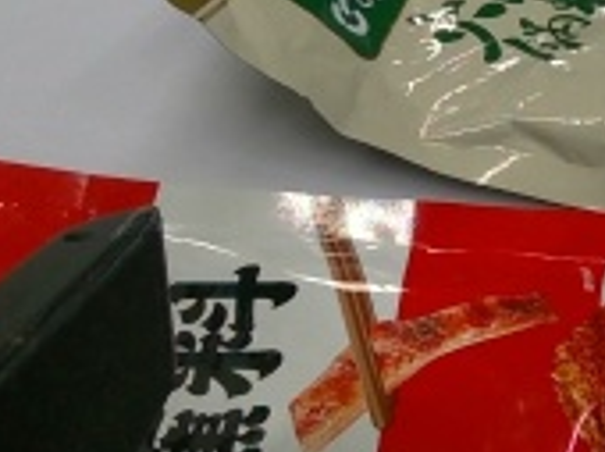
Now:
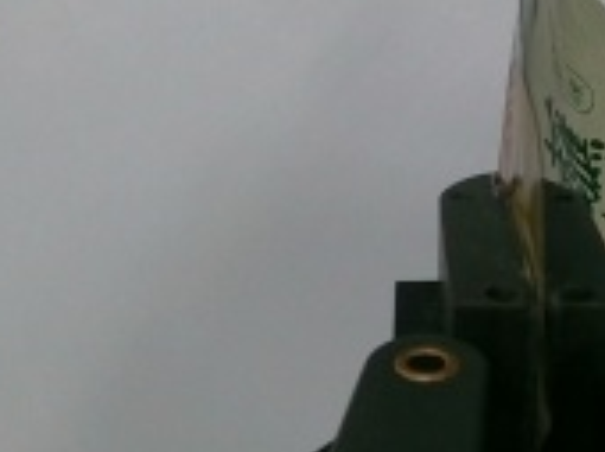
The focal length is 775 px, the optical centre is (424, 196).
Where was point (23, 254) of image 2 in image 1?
out of view
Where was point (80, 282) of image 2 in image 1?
out of view
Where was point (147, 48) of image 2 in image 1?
out of view
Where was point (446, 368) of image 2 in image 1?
on the gripper
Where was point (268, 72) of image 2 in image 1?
out of view
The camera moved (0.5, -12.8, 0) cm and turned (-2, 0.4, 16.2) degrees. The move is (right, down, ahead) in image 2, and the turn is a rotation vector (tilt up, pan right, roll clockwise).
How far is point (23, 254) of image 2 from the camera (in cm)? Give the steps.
Same point in image 1: out of view, so can't triangulate
Depth by eye ≈ 27.2 cm
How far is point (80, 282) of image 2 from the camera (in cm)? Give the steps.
Same point in image 1: out of view, so can't triangulate
Depth by eye ≈ 26.2 cm
